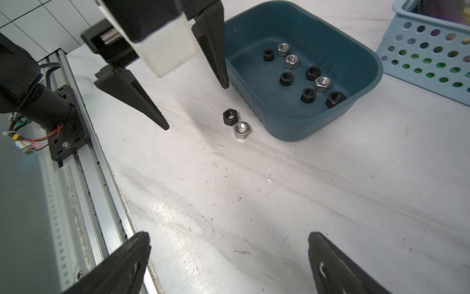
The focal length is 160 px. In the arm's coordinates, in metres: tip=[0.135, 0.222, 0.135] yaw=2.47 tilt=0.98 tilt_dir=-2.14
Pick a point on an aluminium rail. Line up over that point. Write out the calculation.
Aluminium rail: at (83, 162)
Going straight down, the gripper lands at: (244, 244)
Error right in the picture ≈ -0.285 m
Error up in the picture ≈ 0.118 m
Picture right, in the arm's axes = (cos(yaw), sin(yaw)) = (cos(2.47), sin(2.47)) = (-0.783, 0.622)
Picture up, in the arm's axes = (-sin(yaw), cos(yaw)) = (-0.622, -0.783)
Move = error right × picture right + error up × picture up = -0.285 × (-0.783, 0.622) + 0.118 × (-0.622, -0.783) = (0.150, -0.270) m
New position = tip + move = (0.135, 0.222) + (0.150, -0.270) = (0.285, -0.048) m
Length of the move = √(0.150² + (-0.270)²) = 0.309 m
Lined up to begin with (within 0.02 m)? 0.309 ≥ 0.02, so no
